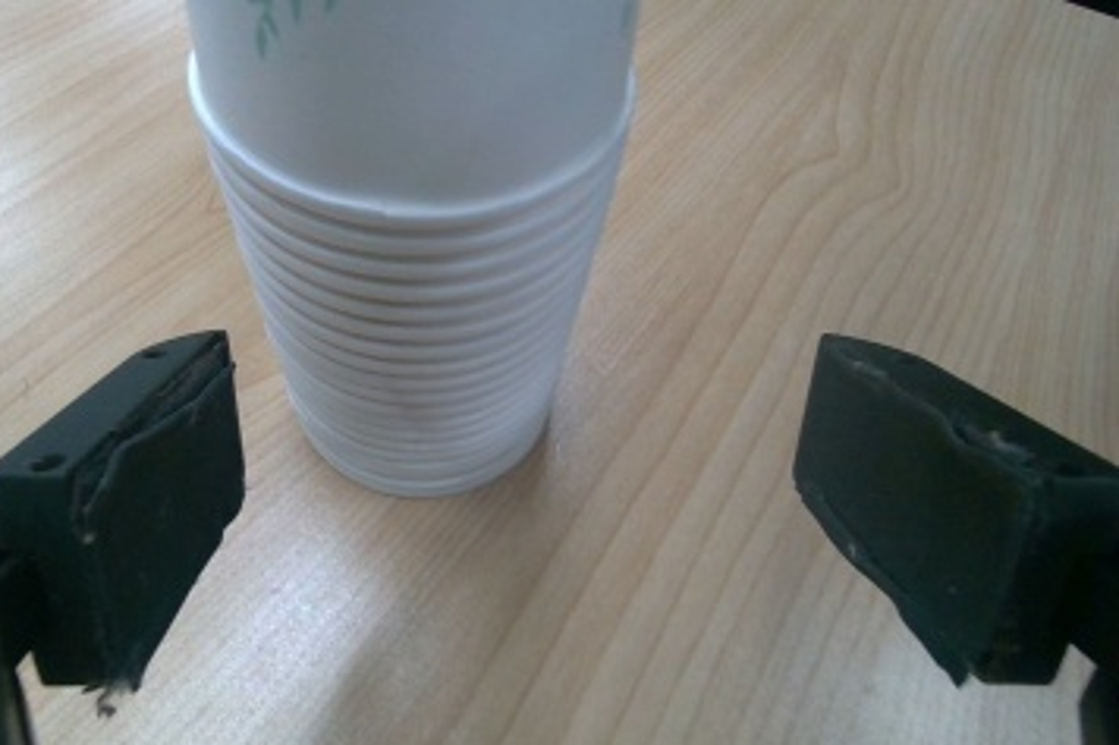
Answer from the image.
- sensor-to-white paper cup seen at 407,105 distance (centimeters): 8.3
